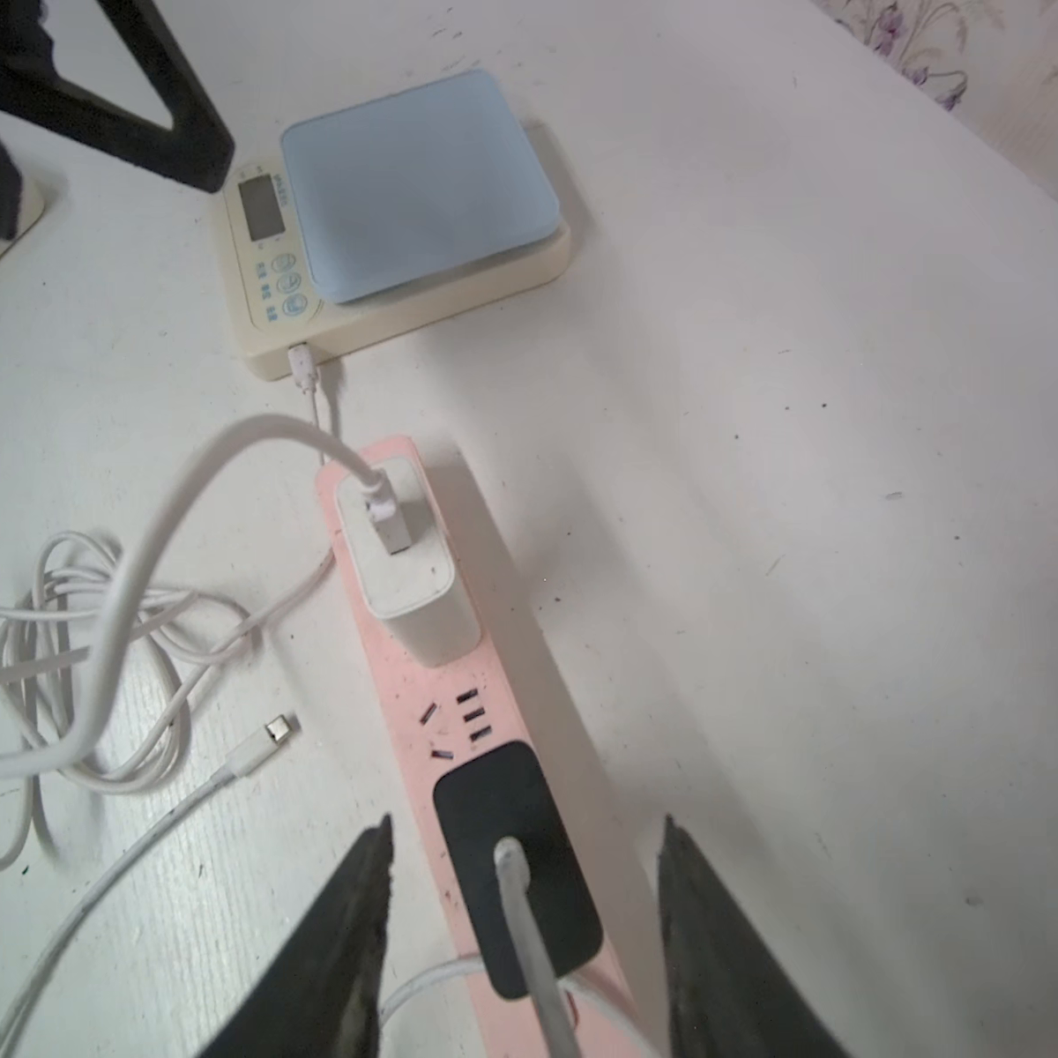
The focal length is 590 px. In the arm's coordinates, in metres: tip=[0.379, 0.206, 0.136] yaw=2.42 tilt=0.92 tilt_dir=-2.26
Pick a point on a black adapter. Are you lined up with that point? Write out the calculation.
Black adapter: at (470, 825)
Going straight down, the gripper lands at: (527, 855)
Offset right in the picture ≈ -0.013 m
Offset up in the picture ≈ 0.006 m
Picture right, in the arm's axes = (cos(yaw), sin(yaw)) = (cos(2.42), sin(2.42)) = (-0.751, 0.661)
Picture up, in the arm's axes = (-sin(yaw), cos(yaw)) = (-0.661, -0.751)
Move = offset right × picture right + offset up × picture up = -0.013 × (-0.751, 0.661) + 0.006 × (-0.661, -0.751) = (0.006, -0.013) m
New position = tip + move = (0.379, 0.206) + (0.006, -0.013) = (0.385, 0.193) m
Distance to move = √(0.006² + (-0.013)²) = 0.014 m
Lined up (within 0.02 m)? 0.014 < 0.02, so yes
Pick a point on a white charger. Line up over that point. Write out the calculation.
White charger: at (406, 569)
Going straight down, the gripper lands at: (527, 855)
Offset right in the picture ≈ -0.033 m
Offset up in the picture ≈ 0.065 m
Picture right, in the arm's axes = (cos(yaw), sin(yaw)) = (cos(2.42), sin(2.42)) = (-0.751, 0.661)
Picture up, in the arm's axes = (-sin(yaw), cos(yaw)) = (-0.661, -0.751)
Move = offset right × picture right + offset up × picture up = -0.033 × (-0.751, 0.661) + 0.065 × (-0.661, -0.751) = (-0.018, -0.071) m
New position = tip + move = (0.379, 0.206) + (-0.018, -0.071) = (0.361, 0.135) m
Distance to move = √((-0.018)² + (-0.071)²) = 0.073 m
Lined up before the move (within 0.02 m)? 0.073 ≥ 0.02, so no
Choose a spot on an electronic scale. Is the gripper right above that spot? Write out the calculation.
Electronic scale: at (415, 184)
Going straight down, the gripper lands at: (527, 855)
Offset right in the picture ≈ -0.057 m
Offset up in the picture ≈ 0.281 m
Picture right, in the arm's axes = (cos(yaw), sin(yaw)) = (cos(2.42), sin(2.42)) = (-0.751, 0.661)
Picture up, in the arm's axes = (-sin(yaw), cos(yaw)) = (-0.661, -0.751)
Move = offset right × picture right + offset up × picture up = -0.057 × (-0.751, 0.661) + 0.281 × (-0.661, -0.751) = (-0.143, -0.249) m
New position = tip + move = (0.379, 0.206) + (-0.143, -0.249) = (0.236, -0.043) m
Distance to move = √((-0.143)² + (-0.249)²) = 0.287 m
Lined up (within 0.02 m)? 0.287 ≥ 0.02, so no
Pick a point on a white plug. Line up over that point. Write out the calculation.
White plug: at (303, 363)
Going straight down, the gripper lands at: (527, 855)
Offset right in the picture ≈ -0.107 m
Offset up in the picture ≈ 0.192 m
Picture right, in the arm's axes = (cos(yaw), sin(yaw)) = (cos(2.42), sin(2.42)) = (-0.751, 0.661)
Picture up, in the arm's axes = (-sin(yaw), cos(yaw)) = (-0.661, -0.751)
Move = offset right × picture right + offset up × picture up = -0.107 × (-0.751, 0.661) + 0.192 × (-0.661, -0.751) = (-0.047, -0.215) m
New position = tip + move = (0.379, 0.206) + (-0.047, -0.215) = (0.332, -0.009) m
Distance to move = √((-0.047)² + (-0.215)²) = 0.220 m
Lined up before the move (within 0.02 m)? 0.220 ≥ 0.02, so no
